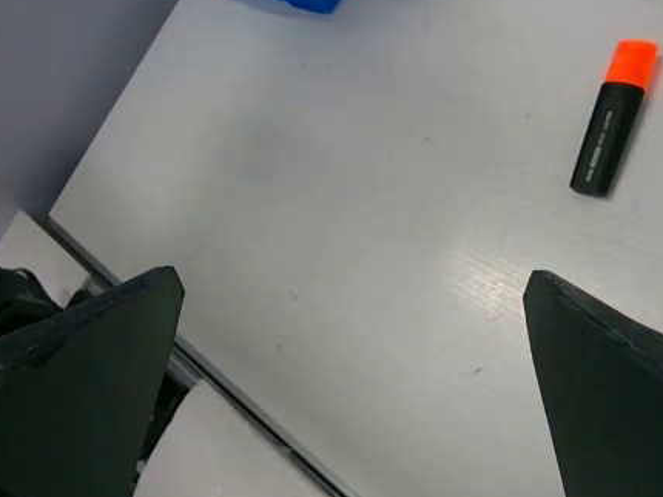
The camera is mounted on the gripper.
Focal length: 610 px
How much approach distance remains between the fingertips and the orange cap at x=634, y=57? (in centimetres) 24.1
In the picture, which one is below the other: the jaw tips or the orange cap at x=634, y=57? the jaw tips
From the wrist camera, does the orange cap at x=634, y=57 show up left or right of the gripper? right
